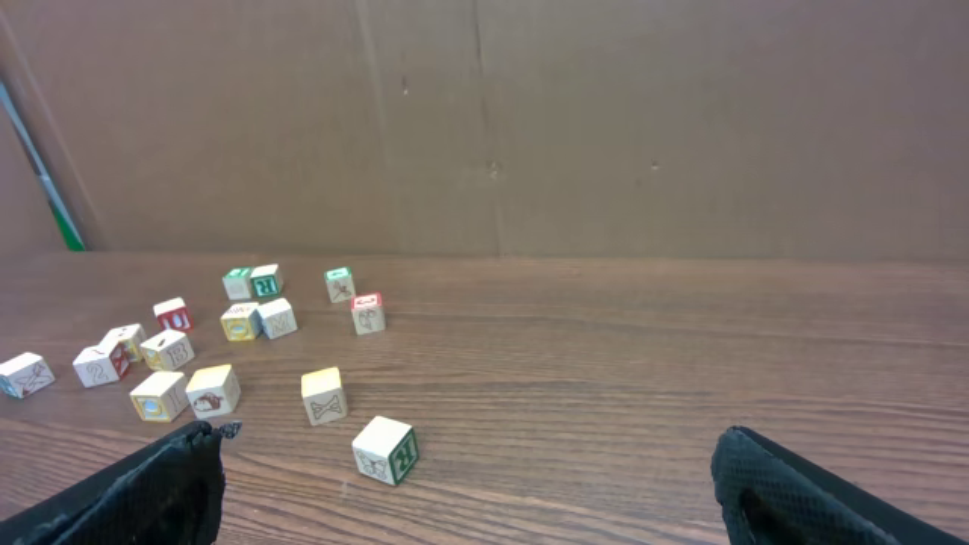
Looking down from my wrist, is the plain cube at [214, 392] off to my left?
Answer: yes
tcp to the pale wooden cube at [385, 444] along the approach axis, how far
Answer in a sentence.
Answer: Depth-wise, along the approach, the pale wooden cube at [385, 444] lies in front of the fingers by 0.171 m.
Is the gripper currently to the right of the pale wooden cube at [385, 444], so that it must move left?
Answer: yes
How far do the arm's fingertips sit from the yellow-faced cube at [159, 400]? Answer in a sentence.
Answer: The Euclidean distance from the gripper fingertips to the yellow-faced cube at [159, 400] is 0.410 m.
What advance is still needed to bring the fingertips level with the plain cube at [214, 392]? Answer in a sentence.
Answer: Along the gripper's pointing direction, the plain cube at [214, 392] lies ahead of the fingertips by 0.250 m.
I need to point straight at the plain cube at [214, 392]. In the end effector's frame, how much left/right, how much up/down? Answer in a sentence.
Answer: To center the plain cube at [214, 392] on the tool axis, the gripper moves 0.220 m left and 0.187 m down.
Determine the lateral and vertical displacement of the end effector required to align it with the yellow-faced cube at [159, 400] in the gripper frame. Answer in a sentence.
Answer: The sideways and vertical offset from the gripper's axis to the yellow-faced cube at [159, 400] is 0.265 m left and 0.192 m down.
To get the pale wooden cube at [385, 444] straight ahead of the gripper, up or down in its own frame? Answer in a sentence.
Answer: To aim directly at the pale wooden cube at [385, 444], the end effector must shift, in its own frame, down.
